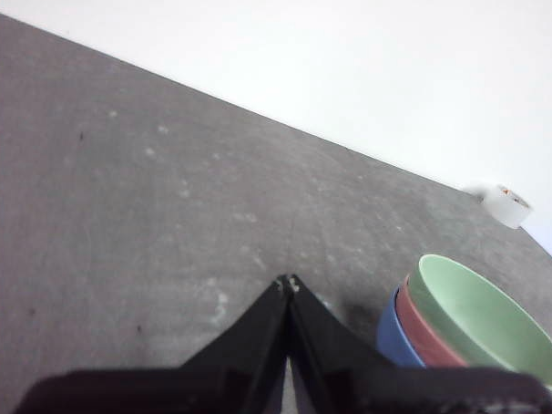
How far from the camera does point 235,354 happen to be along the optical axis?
0.084m

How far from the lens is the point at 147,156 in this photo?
0.519 meters

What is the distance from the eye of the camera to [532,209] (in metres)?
1.049

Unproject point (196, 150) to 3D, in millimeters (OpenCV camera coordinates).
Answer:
(-113, -80, 591)

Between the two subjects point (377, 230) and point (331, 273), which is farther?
point (377, 230)

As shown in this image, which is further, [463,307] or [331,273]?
[331,273]

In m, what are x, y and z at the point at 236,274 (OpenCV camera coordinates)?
(-0.040, 0.069, 0.423)

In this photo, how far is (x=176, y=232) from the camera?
431 millimetres

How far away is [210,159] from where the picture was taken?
593 millimetres

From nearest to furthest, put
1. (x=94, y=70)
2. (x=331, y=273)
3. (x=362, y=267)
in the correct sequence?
1. (x=331, y=273)
2. (x=362, y=267)
3. (x=94, y=70)

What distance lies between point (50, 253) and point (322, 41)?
0.607 metres

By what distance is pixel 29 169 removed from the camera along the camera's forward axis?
40.4 centimetres

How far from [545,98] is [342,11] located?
0.556 meters

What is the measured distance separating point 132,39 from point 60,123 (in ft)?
0.901

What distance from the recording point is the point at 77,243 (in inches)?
14.14

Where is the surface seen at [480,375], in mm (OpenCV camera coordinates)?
(28, 23, 56)

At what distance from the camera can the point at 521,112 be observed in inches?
37.80

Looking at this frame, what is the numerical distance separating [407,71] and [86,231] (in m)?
0.699

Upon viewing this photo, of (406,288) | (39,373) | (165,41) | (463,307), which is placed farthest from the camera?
(165,41)

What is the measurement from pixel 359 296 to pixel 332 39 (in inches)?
19.55

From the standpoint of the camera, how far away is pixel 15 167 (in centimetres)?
39.6

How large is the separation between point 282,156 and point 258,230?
0.810 ft

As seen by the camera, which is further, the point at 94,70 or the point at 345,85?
the point at 345,85
